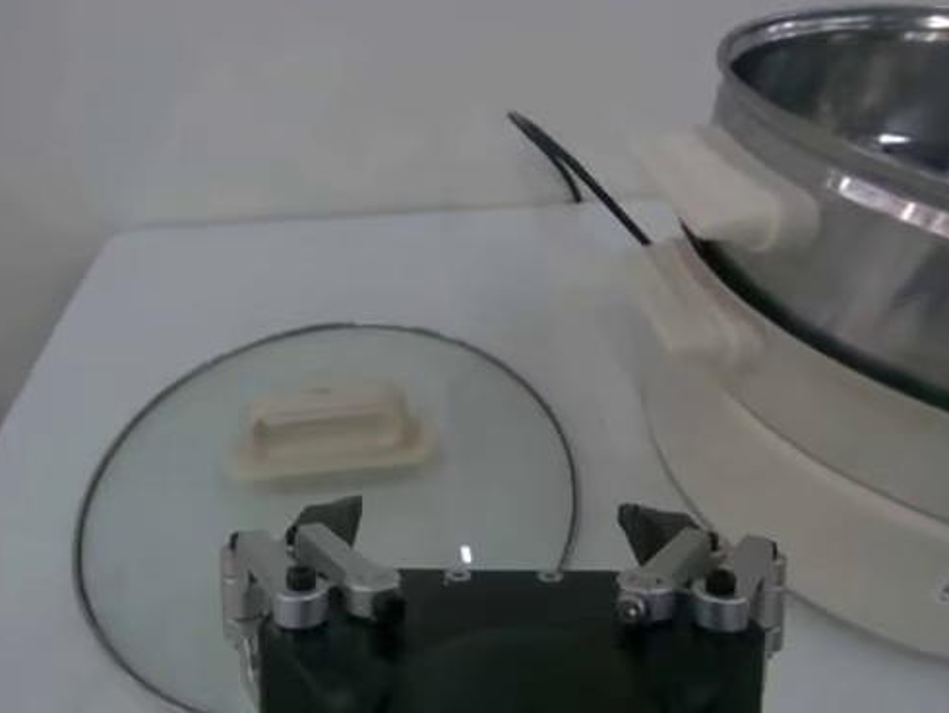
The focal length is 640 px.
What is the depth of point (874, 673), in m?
0.290
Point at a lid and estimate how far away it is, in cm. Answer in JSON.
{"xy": [475, 508], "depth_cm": 35.4}
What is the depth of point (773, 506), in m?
0.293
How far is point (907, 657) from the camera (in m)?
0.294
